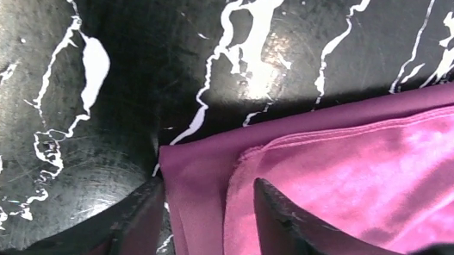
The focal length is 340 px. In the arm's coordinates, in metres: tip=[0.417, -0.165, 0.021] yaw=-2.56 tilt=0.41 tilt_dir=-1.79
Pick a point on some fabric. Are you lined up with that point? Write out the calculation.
Fabric: at (198, 169)
Spot straight below the gripper: (205, 180)
Error right in the picture ≈ -0.004 m
Error up in the picture ≈ 0.007 m
Picture right, in the arm's axes = (cos(yaw), sin(yaw)) = (cos(-2.56), sin(-2.56)) = (-0.836, -0.549)
Picture up, in the arm's axes = (-sin(yaw), cos(yaw)) = (0.549, -0.836)
Move = error right · picture right + error up · picture up = -0.004 · (-0.836, -0.549) + 0.007 · (0.549, -0.836) = (0.007, -0.004) m
Goal = tip + move = (0.417, -0.165) + (0.007, -0.004) = (0.424, -0.169) m
Length of the move = √(0.007² + (-0.004)²) = 0.008 m
Lined up (within 0.02 m)? 0.008 < 0.02, so yes
